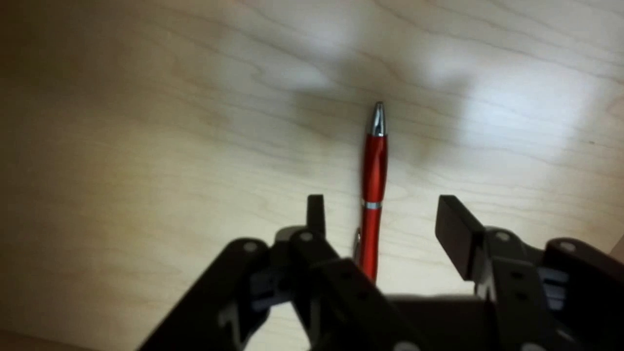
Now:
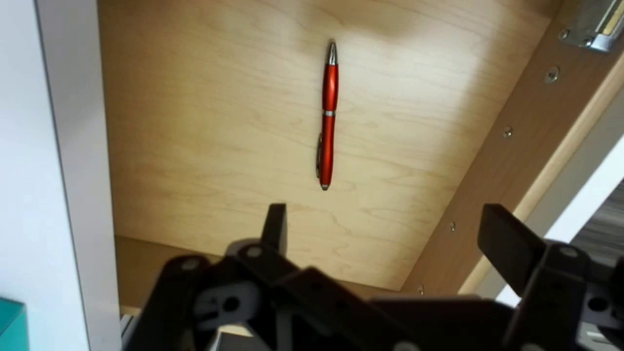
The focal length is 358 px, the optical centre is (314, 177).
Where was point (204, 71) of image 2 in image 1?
[188, 145]
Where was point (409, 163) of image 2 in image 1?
hidden
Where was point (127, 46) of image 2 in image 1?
[81, 112]
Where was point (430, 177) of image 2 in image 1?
hidden
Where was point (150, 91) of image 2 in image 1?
[116, 172]
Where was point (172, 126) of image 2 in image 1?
[148, 217]
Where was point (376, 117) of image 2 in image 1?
hidden
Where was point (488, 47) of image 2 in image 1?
out of view
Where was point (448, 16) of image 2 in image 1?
[570, 58]
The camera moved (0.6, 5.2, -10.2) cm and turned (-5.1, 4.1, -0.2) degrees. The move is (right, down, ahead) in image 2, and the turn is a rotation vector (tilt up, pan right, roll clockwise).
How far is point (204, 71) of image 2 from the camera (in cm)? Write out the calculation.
Same point in image 1: (188, 145)
Lens distortion: small
Corrected for the turn = (188, 145) rotated by (5.1, -4.1, 0.2) degrees = (157, 111)
Parallax in x = 157 - 204 = -47 px
Pixels from centre = 157 - 314 = -157 px
Depth = (focal length · move right - pixels from centre · move ahead) / parallax = (358 · 0.6 - (-157) · (-10.2)) / (-47) = (214.8 - 1601.4) / (-47) = -1386.6 / (-47) = 29.5 cm
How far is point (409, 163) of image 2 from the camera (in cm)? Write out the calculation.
Same point in image 1: hidden, so can't triangulate
Depth ≈ 34.1 cm
